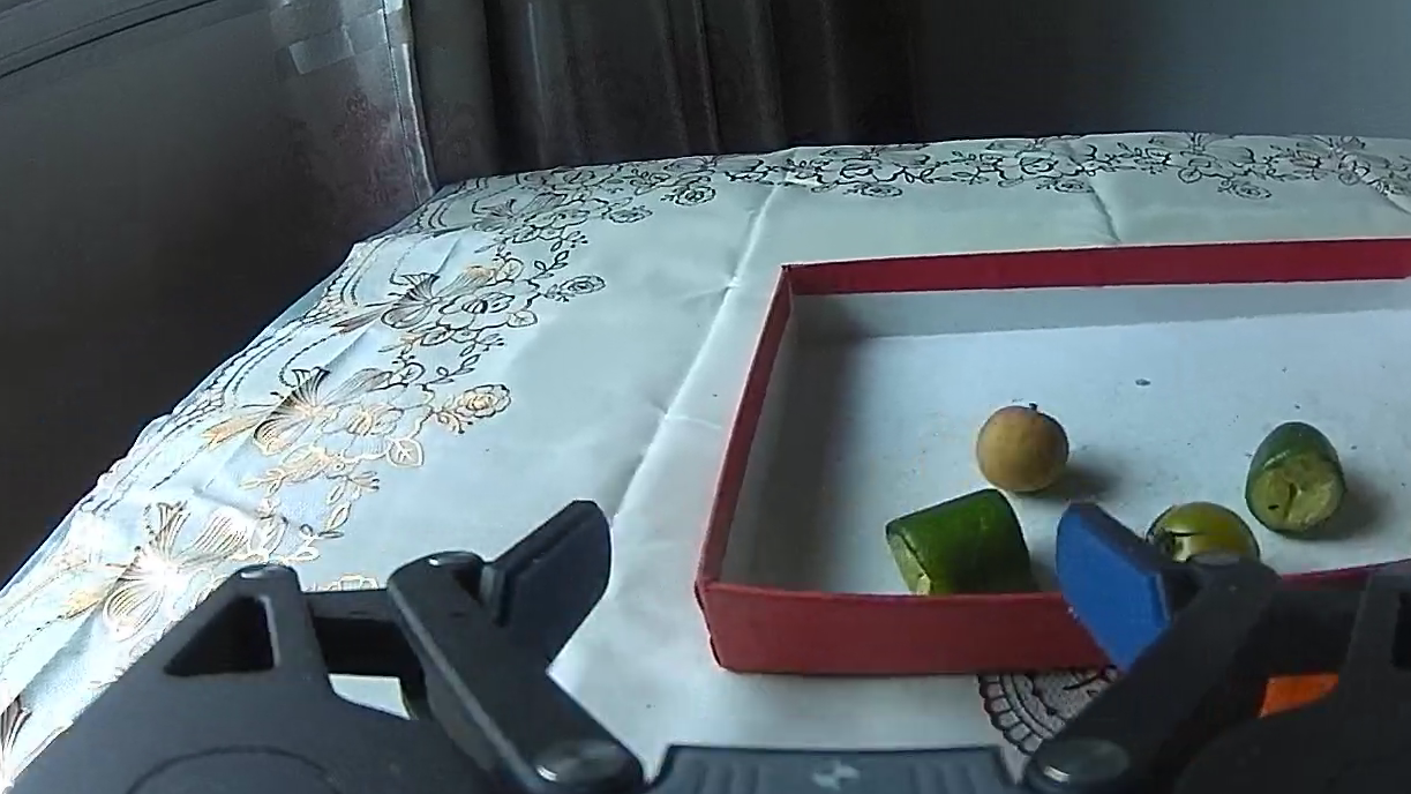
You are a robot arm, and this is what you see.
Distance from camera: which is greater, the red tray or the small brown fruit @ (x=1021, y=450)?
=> small brown fruit
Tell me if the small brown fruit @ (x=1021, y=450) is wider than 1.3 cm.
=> Yes.
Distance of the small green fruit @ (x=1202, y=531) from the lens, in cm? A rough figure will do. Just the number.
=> 20
